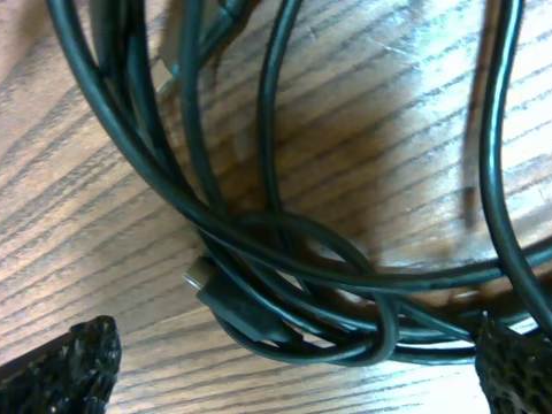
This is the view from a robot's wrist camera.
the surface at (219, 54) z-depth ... 0.098 m
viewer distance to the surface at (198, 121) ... 0.101 m
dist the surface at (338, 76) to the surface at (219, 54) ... 0.031 m
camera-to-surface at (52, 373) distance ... 0.073 m
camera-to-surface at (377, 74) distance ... 0.092 m
